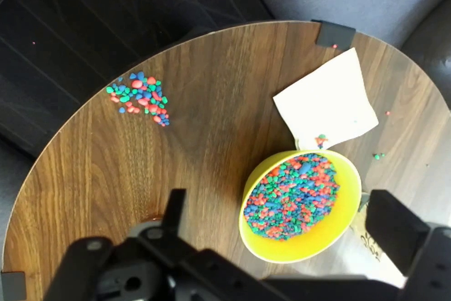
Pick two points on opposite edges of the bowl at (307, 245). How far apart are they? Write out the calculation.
Real size ≈ 16.6 cm
Edges: (241, 208), (359, 204)
Size in the image = √((359 − 241)² + (208 − 204)²) = 118 px
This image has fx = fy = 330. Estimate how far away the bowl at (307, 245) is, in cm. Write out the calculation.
Distance = focal length × real size ÷ size in the image = 330 × 16.6 ÷ 118 = 46.4 cm
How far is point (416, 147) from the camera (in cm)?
54.4
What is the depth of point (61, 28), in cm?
126.2
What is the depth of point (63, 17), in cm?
124.6
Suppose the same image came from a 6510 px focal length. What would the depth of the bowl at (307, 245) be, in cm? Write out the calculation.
Distance = focal length × real size ÷ size in the image = 6510 × 16.6 ÷ 118 = 915.8 cm
